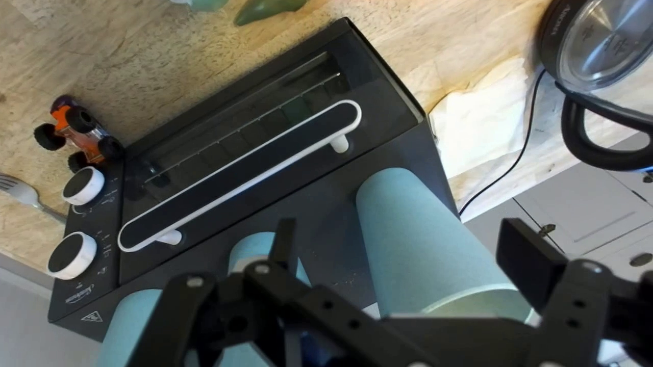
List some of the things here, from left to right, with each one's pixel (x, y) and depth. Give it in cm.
silver fork: [25, 193]; 44.9 cm
orange toy truck: [75, 124]; 36.9 cm
light blue cup: [131, 315]; 29.4 cm
black toaster oven: [297, 136]; 26.5 cm
light blue cup: [422, 258]; 21.9 cm
white paper towel: [480, 124]; 55.6 cm
black electric kettle: [598, 53]; 46.2 cm

